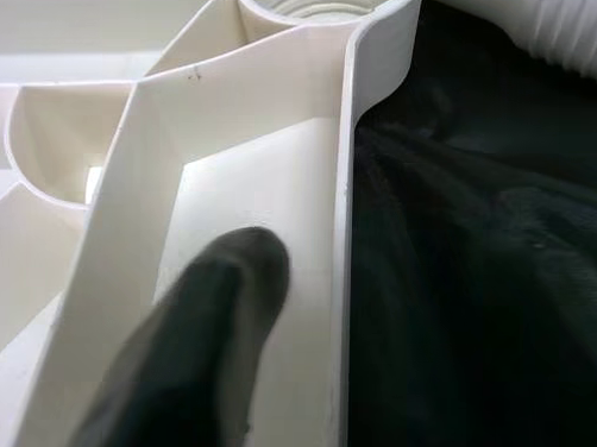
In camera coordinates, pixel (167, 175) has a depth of 14.6cm.
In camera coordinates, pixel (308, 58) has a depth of 13.4cm.
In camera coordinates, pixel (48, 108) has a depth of 14.4cm.
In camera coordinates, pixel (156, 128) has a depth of 14.3cm.
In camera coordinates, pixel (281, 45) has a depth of 13.2cm.
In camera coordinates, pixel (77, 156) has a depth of 15.1cm.
